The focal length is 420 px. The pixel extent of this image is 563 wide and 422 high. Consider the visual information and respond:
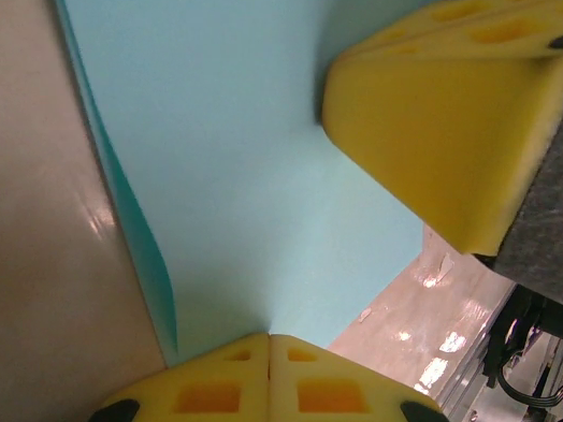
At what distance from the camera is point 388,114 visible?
71 mm

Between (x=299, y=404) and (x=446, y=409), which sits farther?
(x=446, y=409)

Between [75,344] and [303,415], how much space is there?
3.4cm

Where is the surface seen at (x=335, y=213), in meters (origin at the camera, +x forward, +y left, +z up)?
(0.100, -0.013, 0.000)

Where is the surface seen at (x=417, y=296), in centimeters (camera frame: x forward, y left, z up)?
(16.3, -5.1, -3.3)

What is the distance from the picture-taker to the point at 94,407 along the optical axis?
6.5 cm

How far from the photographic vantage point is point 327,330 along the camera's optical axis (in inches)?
4.54

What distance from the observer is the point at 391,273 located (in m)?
0.137

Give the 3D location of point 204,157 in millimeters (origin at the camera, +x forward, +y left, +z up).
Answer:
(66, 12, 8)

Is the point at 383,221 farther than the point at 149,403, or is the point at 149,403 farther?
the point at 383,221

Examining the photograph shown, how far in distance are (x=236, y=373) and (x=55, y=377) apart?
0.029 metres

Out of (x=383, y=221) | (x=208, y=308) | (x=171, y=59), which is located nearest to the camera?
(x=171, y=59)

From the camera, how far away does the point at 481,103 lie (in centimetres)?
6.0

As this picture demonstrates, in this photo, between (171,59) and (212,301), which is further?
(212,301)

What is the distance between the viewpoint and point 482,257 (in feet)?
0.232

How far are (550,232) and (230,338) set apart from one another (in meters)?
0.059

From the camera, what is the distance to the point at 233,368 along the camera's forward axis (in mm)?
75

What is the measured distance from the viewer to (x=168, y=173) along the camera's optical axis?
6.2 centimetres

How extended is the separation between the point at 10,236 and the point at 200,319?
37mm

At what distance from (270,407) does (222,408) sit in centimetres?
1.4

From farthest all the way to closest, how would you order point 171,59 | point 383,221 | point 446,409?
point 446,409
point 383,221
point 171,59

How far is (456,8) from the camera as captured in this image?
0.281 ft
